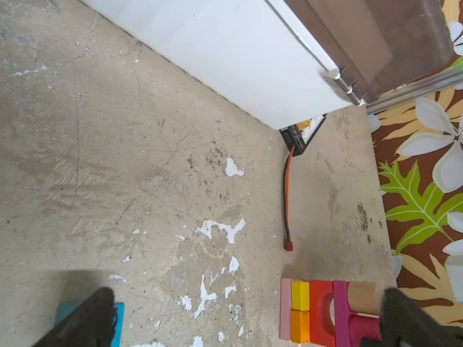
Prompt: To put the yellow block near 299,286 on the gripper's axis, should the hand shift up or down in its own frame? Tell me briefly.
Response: It's down in the gripper's frame.

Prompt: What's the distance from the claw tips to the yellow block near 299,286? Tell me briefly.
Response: The yellow block near 299,286 is 245 millimeters away.

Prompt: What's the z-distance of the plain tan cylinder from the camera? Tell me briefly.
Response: Approximately 281 millimeters.

